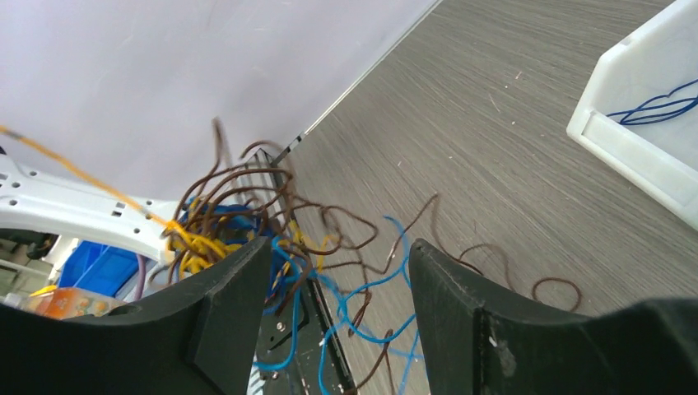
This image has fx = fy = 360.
- the white bin at (648, 65) distance from fingertips: 28.0 cm
